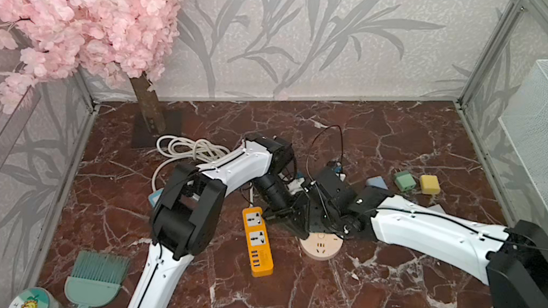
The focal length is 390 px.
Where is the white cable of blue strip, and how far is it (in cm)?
(175, 148), 109.8 cm
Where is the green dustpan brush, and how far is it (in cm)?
(96, 279), 87.5 cm
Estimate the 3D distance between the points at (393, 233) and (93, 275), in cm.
66.0
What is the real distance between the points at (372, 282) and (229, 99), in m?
0.66
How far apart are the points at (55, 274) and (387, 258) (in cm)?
75.7
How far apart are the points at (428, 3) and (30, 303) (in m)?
1.14
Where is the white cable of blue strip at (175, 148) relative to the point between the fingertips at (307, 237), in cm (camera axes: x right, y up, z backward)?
-34.4, 19.7, -19.5
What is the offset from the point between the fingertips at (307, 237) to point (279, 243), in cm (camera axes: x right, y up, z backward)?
-6.3, -2.3, -3.1
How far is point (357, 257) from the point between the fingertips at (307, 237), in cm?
12.8
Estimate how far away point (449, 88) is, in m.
1.24
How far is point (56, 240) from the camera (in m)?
0.94
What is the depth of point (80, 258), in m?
0.90
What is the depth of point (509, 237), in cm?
48.3
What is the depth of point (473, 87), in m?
1.20
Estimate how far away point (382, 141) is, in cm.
113.0
